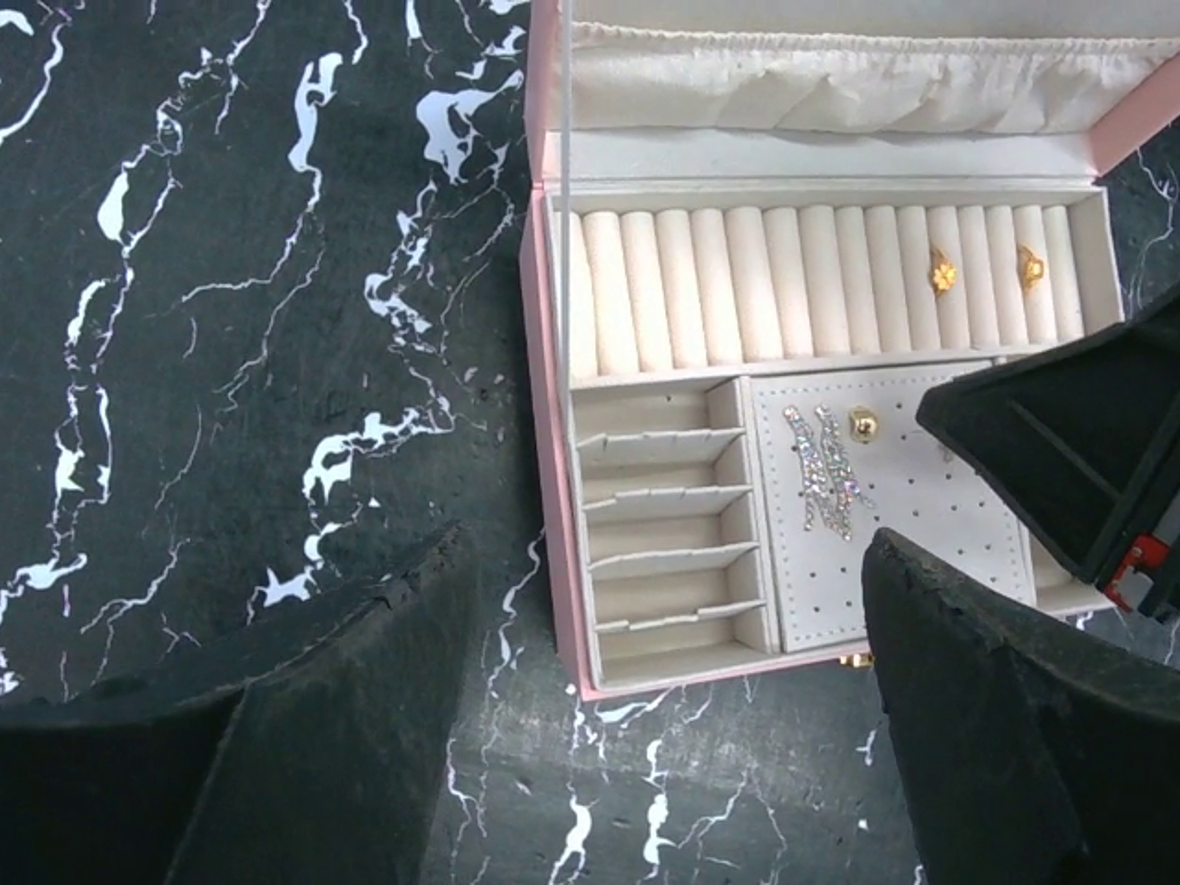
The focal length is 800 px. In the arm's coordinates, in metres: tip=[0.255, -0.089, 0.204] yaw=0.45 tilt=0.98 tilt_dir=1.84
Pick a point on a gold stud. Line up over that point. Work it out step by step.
Gold stud: at (1029, 266)
Where the gripper would land: (585, 530)
Gap right in the image ≈ 0.179 m
Gap up in the image ≈ 0.104 m
Image right, in the arm's axes = (cos(yaw), sin(yaw)) = (cos(0.45), sin(0.45)) = (0.900, 0.435)
Image up, in the arm's axes = (-sin(yaw), cos(yaw)) = (-0.435, 0.900)
Move = gap right × image right + gap up × image up = 0.179 × (0.900, 0.435) + 0.104 × (-0.435, 0.900) = (0.116, 0.171) m
New position = tip + move = (0.255, -0.089) + (0.116, 0.171) = (0.371, 0.082) m
Distance to move = √(0.116² + 0.171²) = 0.207 m
Lined up already (within 0.02 m)? 0.207 ≥ 0.02, so no
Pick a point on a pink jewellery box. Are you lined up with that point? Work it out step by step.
Pink jewellery box: at (823, 238)
Where the gripper would land: (585, 530)
Gap right in the image ≈ 0.091 m
Gap up in the image ≈ 0.108 m
Image right, in the arm's axes = (cos(yaw), sin(yaw)) = (cos(0.45), sin(0.45)) = (0.900, 0.435)
Image up, in the arm's axes = (-sin(yaw), cos(yaw)) = (-0.435, 0.900)
Move = gap right × image right + gap up × image up = 0.091 × (0.900, 0.435) + 0.108 × (-0.435, 0.900) = (0.035, 0.137) m
New position = tip + move = (0.255, -0.089) + (0.035, 0.137) = (0.290, 0.048) m
Distance to move = √(0.035² + 0.137²) = 0.141 m
Lined up (within 0.02 m)? 0.141 ≥ 0.02, so no
